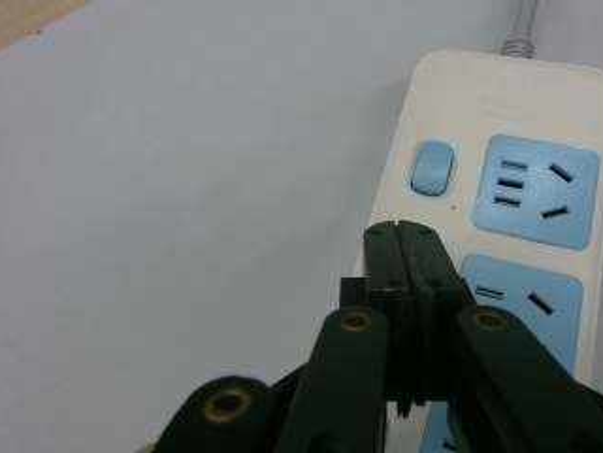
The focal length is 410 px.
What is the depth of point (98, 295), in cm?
17.0
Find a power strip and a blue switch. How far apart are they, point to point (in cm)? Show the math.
Power strip: pixel (498, 174), depth: about 13.1 cm
Blue switch: pixel (434, 155), depth: about 13.5 cm
Gap in the image plane: about 2.1 cm
Depth gap = 13.5 - 13.1 = 0.4 cm
Straight-line distance = sqrt(gap in the image plane^2 + depth gap^2) = sqrt(2.1^2 + 0.4^2) = 2.1 cm
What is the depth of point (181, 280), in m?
0.167
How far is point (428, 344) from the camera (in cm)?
7.7
